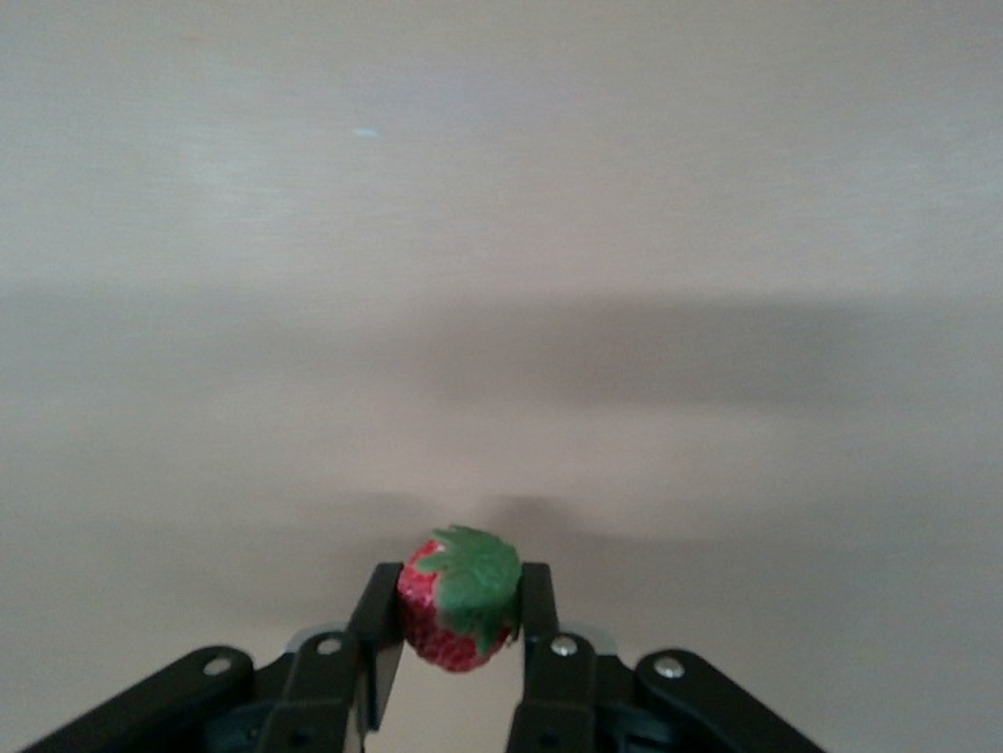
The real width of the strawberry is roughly 0.027 m.
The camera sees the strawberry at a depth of 0.135 m.
